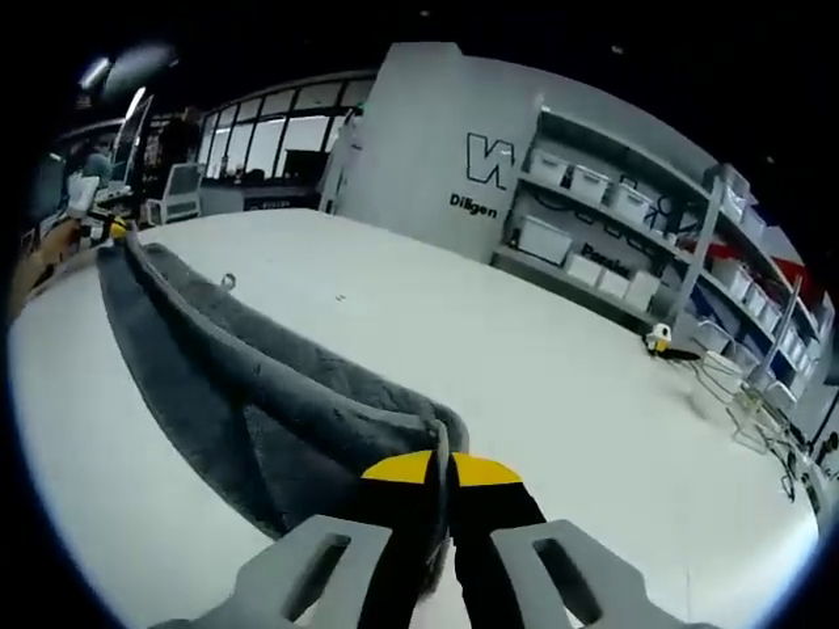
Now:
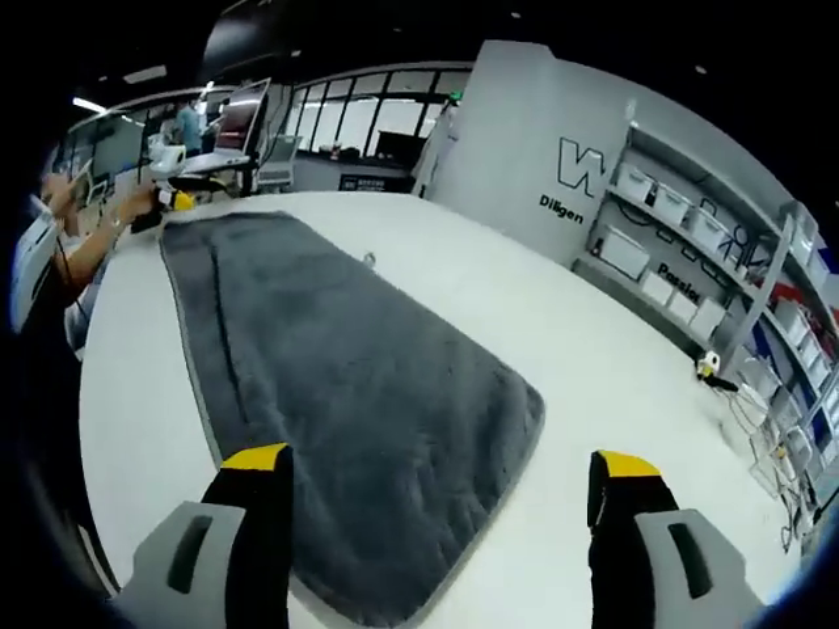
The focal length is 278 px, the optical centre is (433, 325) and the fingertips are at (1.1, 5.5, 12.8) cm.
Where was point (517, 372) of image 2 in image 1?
[417, 393]
